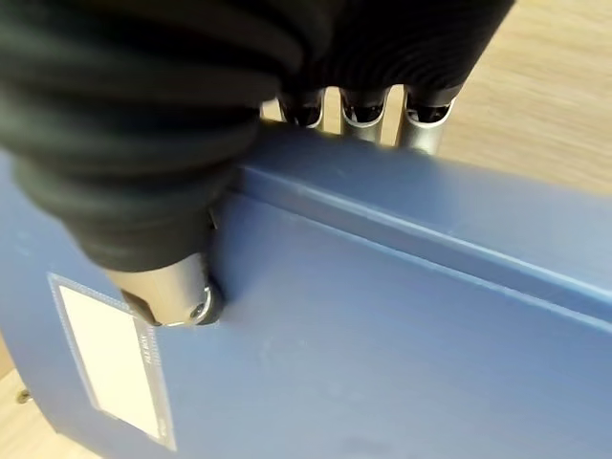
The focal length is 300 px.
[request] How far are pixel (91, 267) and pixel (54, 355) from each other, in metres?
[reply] roughly 0.085 m
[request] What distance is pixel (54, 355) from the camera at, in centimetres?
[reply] roughly 15.8 cm
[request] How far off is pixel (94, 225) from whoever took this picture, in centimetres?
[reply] roughly 7.4 cm
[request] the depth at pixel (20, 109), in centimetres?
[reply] roughly 5.4 cm
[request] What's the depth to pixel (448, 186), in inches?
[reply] roughly 3.3 in
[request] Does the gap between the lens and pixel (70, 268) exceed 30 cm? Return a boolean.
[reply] false
